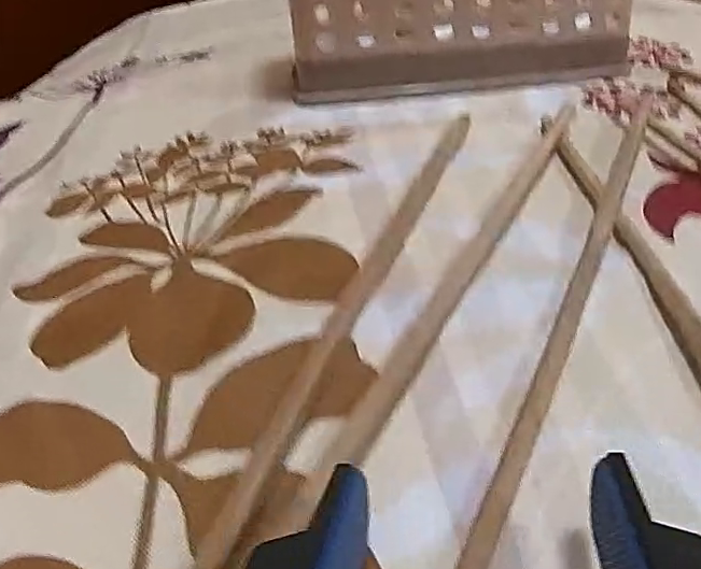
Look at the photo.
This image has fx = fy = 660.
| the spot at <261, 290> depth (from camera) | 21.0 centimeters |
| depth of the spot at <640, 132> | 26.1 centimeters |
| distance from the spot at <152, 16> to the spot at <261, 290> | 52.9 centimeters |
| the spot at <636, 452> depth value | 14.4 centimeters |
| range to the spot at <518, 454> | 14.9 centimeters |
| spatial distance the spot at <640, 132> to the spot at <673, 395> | 14.9 centimeters |
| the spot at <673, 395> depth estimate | 15.5 centimeters |
